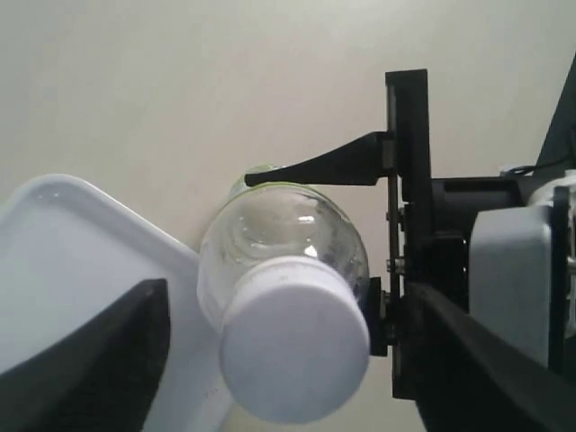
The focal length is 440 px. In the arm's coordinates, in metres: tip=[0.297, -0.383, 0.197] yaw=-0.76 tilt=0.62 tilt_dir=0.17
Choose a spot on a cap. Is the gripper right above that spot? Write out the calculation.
Cap: pixel (295, 340)
Spot straight below the gripper: (292, 314)
Error right in the image ≈ -0.006 m
Error up in the image ≈ -0.004 m
Image right, in the arm's axes = (cos(yaw), sin(yaw)) = (cos(-0.76), sin(-0.76)) = (0.725, -0.689)
Image up, in the arm's axes = (-sin(yaw), cos(yaw)) = (0.689, 0.725)
Move = error right × image right + error up × image up = -0.006 × (0.725, -0.689) + (-0.004) × (0.689, 0.725) = (-0.007, 0.001) m
New position = tip + move = (0.297, -0.383) + (-0.007, 0.001) = (0.290, -0.382) m
Length of the move = √((-0.007)² + 0.001²) = 0.007 m
Lined up (within 0.02 m)? 0.007 < 0.02, so yes
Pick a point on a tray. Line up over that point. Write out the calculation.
Tray: pixel (64, 244)
Spot straight below the gripper: (292, 314)
Error right in the image ≈ -0.068 m
Error up in the image ≈ 0.021 m
Image right, in the arm's axes = (cos(yaw), sin(yaw)) = (cos(-0.76), sin(-0.76)) = (0.725, -0.689)
Image up, in the arm's axes = (-sin(yaw), cos(yaw)) = (0.689, 0.725)
Move = error right × image right + error up × image up = -0.068 × (0.725, -0.689) + 0.021 × (0.689, 0.725) = (-0.035, 0.062) m
New position = tip + move = (0.297, -0.383) + (-0.035, 0.062) = (0.262, -0.321) m
Length of the move = √((-0.035)² + 0.062²) = 0.071 m
Already lined up (within 0.02 m)? 0.071 ≥ 0.02, so no
